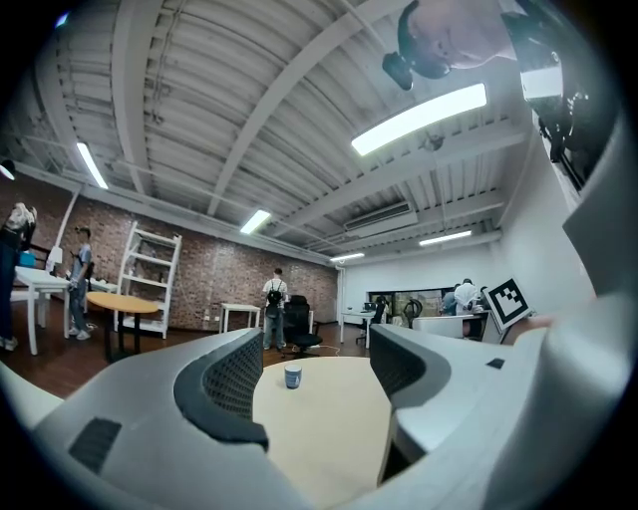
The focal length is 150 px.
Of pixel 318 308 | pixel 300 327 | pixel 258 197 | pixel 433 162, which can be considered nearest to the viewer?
pixel 433 162

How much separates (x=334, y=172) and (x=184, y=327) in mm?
4530

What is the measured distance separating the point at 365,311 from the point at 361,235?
2.150 meters

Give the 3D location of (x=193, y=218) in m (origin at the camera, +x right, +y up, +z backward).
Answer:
(-3.059, 0.854, -3.119)

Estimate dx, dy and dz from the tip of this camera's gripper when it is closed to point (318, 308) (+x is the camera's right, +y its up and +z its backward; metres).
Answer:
(0.082, -2.158, -5.641)

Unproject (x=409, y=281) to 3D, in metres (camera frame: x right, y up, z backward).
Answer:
(3.303, -1.025, -4.808)

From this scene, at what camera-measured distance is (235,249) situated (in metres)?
3.867

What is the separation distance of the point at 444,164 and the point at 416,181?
84.1 cm

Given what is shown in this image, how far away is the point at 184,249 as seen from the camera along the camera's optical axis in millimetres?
2926

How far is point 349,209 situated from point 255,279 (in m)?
3.170

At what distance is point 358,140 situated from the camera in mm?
1088

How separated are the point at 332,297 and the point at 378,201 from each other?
4.724m

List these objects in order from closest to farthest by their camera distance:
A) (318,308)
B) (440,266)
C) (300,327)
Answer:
(300,327)
(440,266)
(318,308)

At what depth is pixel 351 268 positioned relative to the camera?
653.8cm

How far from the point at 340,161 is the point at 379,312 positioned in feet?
10.888

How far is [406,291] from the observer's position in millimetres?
4878

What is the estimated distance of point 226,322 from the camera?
285.6cm

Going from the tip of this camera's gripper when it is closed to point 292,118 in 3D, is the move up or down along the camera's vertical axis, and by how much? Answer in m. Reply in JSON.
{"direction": "up", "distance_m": 1.618}

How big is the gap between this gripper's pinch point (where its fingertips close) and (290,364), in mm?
937

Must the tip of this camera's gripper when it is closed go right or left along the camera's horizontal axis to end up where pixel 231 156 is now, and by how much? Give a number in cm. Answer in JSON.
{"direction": "left", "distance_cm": 108.0}

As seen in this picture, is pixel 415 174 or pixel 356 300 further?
pixel 356 300

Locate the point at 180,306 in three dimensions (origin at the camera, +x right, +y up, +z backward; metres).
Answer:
(-3.106, -1.238, -2.662)

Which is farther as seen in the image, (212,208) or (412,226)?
(412,226)

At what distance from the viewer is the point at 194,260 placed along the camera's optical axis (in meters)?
3.069

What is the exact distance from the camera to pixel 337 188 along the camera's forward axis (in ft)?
8.648

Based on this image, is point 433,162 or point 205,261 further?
point 205,261

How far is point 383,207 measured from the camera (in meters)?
3.102
